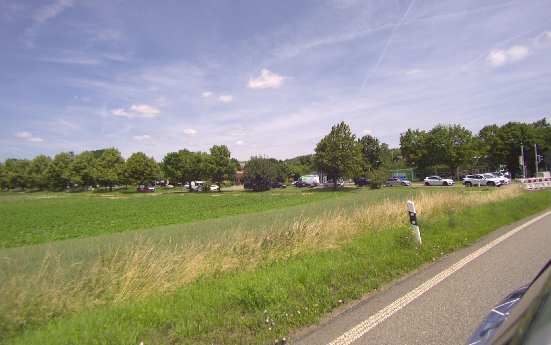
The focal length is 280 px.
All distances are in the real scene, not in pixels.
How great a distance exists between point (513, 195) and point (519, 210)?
7.23 m

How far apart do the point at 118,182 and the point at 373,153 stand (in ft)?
216

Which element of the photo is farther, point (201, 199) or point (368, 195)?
point (201, 199)

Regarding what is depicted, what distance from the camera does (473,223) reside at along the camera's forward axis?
841 centimetres

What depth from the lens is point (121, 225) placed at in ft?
61.2

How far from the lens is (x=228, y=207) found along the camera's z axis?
2993 cm

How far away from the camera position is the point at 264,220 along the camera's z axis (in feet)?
52.0

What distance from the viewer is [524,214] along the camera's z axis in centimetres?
984

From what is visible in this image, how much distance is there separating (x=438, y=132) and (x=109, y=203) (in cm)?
6286

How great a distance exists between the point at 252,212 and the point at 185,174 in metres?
38.6

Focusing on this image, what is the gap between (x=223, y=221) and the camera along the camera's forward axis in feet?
56.9

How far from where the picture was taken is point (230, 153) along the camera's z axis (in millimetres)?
57117

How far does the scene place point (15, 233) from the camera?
16.8 m

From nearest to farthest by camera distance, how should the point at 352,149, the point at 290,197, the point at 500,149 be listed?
the point at 290,197 < the point at 352,149 < the point at 500,149

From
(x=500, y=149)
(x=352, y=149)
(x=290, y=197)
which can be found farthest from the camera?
(x=500, y=149)

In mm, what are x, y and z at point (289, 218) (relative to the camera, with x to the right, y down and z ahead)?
(986, 2707, 16296)

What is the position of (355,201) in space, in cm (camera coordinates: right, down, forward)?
(732, 274, 2493)

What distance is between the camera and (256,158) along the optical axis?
55.3 metres

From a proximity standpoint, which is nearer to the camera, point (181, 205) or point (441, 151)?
point (181, 205)

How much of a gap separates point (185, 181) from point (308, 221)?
53.7 metres

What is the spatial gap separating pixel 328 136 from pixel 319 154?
147 inches

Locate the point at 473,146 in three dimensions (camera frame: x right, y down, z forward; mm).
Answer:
(40280, -4390, 57028)

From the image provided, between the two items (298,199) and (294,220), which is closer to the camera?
(294,220)
